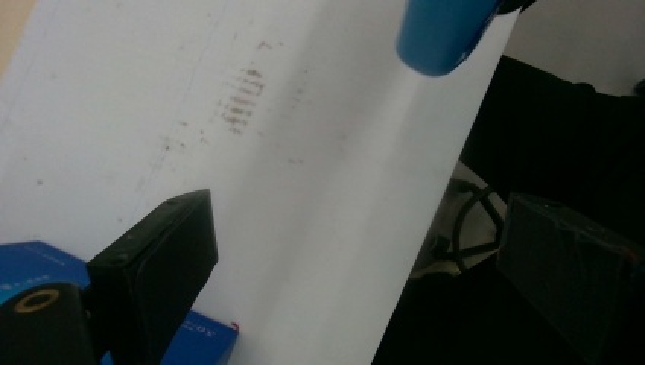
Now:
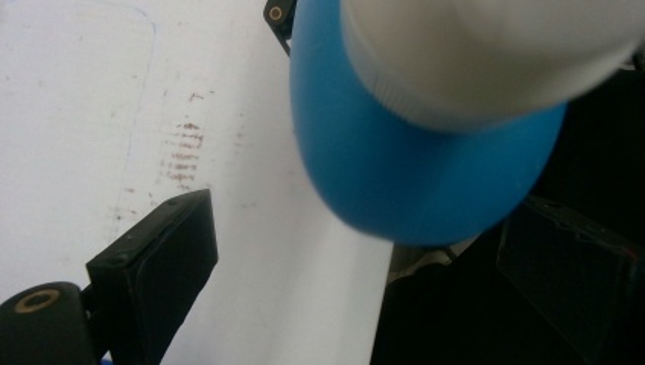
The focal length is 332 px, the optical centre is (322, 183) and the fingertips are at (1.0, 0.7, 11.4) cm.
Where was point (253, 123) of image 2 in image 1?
[315, 82]
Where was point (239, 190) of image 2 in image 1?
[289, 144]
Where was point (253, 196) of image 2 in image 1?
[301, 153]
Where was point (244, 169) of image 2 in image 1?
[297, 125]
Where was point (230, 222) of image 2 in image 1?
[272, 174]
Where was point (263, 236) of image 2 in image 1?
[303, 193]
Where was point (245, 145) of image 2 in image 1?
[304, 101]
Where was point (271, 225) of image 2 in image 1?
[313, 185]
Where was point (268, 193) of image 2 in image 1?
[316, 153]
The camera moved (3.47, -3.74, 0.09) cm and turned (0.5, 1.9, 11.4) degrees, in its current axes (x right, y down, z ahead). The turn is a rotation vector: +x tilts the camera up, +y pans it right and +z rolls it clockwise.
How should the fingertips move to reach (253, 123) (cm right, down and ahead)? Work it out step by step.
Same point in image 1: (315, 82)
Lens distortion: small
Corrected for the turn = (315, 82) rotated by (-0.5, -1.9, -11.4) degrees = (285, 89)
Parallax in y = 89 - 123 = -34 px
Pixels from centre = 89 - 183 = -94 px
Depth = (focal length · move down - pixels from centre · move ahead) / parallax = (332 · (-3.74) - (-94) · 0.09) / (-34) = (-1241.68 - (-8.46)) / (-34) = -1233.22 / (-34) = 36.3 cm
Right of the camera = (x - centre x) · depth / focal length = (253 - 322) · 36.3 / 332 = -7.5 cm
Down from the camera = (y - centre y) · depth / focal length = (123 - 183) · 36.3 / 332 = -6.6 cm
From the fingertips = (right, down, depth) - fingertips = (-7.5, -6.6, 36.3) - (1.0, 0.7, 11.4) = (-8.5, -7.3, 24.9) cm
Is that point where the fingertips would close? no
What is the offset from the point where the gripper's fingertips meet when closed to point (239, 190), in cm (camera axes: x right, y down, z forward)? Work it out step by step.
Same point in image 1: (289, 144)
Lens distortion: small
Corrected for the turn = (289, 144) rotated by (-0.5, -1.9, -11.4) degrees = (271, 155)
Parallax in y = 155 - 190 = -35 px
Pixels from centre = 155 - 183 = -28 px
Depth = (focal length · move down - pixels from centre · move ahead) / parallax = (332 · (-3.74) - (-28) · 0.09) / (-35) = (-1241.68 - (-2.52)) / (-35) = -1239.16 / (-35) = 35.4 cm
Right of the camera = (x - centre x) · depth / focal length = (239 - 322) · 35.4 / 332 = -8.8 cm
Down from the camera = (y - centre y) · depth / focal length = (190 - 183) · 35.4 / 332 = 0.7 cm
From the fingertips = (right, down, depth) - fingertips = (-8.8, 0.7, 35.4) - (1.0, 0.7, 11.4) = (-9.8, 0.0, 24.0) cm
Is that point where the fingertips would close? no
